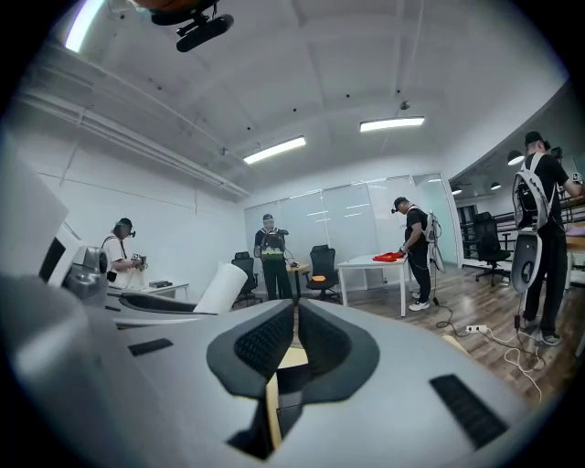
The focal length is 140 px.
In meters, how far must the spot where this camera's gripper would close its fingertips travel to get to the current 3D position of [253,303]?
3.228

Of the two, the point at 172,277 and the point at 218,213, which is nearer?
the point at 172,277

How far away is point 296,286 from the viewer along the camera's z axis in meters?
2.825

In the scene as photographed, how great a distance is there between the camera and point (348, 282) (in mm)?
2784

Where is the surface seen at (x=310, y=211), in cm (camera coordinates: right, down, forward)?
(31.9, -49.0, 322.4)

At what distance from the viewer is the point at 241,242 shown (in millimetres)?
3655

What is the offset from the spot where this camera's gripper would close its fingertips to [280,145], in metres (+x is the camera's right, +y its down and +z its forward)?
(-0.282, -1.557, 2.055)

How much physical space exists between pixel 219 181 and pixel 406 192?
422.6 cm

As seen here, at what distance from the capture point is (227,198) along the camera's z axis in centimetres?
344.0

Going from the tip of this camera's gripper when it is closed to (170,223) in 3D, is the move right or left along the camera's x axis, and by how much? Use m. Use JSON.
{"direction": "left", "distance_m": 2.312}

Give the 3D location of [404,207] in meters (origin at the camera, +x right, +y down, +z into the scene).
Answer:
(1.523, -0.346, 1.654)

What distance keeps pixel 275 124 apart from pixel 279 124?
9.0cm

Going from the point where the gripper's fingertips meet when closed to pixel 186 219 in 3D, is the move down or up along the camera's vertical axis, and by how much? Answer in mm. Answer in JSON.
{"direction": "up", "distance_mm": 304}

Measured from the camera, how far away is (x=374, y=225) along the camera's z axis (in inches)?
109.56

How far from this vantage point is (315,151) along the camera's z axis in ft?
10.826

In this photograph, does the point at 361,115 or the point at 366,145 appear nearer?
the point at 361,115

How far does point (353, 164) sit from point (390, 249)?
213.2 centimetres

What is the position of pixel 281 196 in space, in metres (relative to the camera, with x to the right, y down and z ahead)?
(-0.383, -0.938, 3.487)

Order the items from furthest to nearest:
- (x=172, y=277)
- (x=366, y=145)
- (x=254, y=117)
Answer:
(x=366, y=145) > (x=254, y=117) > (x=172, y=277)

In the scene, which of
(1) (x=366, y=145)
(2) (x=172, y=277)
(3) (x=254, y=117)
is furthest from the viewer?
(1) (x=366, y=145)

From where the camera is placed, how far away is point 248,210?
3757 mm

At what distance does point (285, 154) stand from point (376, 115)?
2.438 meters

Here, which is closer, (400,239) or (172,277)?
(172,277)

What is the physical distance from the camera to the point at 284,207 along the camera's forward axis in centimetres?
342.5

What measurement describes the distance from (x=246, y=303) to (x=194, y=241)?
1.721 m

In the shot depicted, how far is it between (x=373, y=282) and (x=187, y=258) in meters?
3.792

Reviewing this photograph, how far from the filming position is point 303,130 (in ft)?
8.798
